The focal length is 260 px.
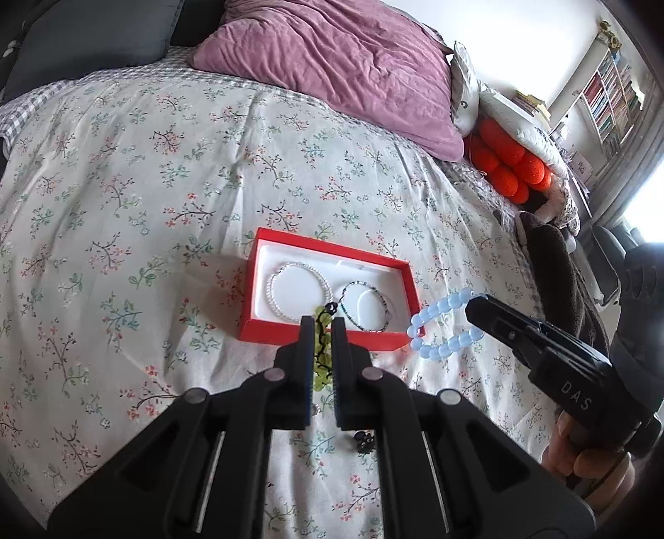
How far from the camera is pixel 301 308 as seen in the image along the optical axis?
0.746 ft

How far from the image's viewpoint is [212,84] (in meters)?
0.372

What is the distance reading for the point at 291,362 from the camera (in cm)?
8.7

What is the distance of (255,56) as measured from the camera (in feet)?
1.388

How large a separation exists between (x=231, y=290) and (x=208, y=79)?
44.7 centimetres

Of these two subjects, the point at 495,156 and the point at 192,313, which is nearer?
the point at 192,313

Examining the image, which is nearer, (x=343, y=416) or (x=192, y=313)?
(x=343, y=416)

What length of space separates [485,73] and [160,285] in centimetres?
148.5

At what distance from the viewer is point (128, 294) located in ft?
0.612

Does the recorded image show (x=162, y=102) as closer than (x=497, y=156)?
Yes

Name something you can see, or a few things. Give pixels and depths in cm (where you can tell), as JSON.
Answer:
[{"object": "open red box", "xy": [286, 240], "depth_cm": 24.6}, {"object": "white bead bracelet", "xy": [297, 297]}, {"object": "green beaded bracelet", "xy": [321, 357]}, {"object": "blue bracelet", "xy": [442, 324]}, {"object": "orange cushion", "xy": [511, 166], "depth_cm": 69.9}, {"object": "dark bead bracelet", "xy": [367, 305]}]

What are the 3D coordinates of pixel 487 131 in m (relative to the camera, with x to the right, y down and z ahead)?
(0.622, -0.484, 0.715)

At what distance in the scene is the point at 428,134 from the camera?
62.6cm

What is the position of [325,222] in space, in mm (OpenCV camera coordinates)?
(6, -52, 338)

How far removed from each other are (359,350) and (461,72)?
98.8 cm

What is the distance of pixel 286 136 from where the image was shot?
0.368m

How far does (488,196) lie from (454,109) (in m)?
0.313

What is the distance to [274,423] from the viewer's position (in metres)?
0.066
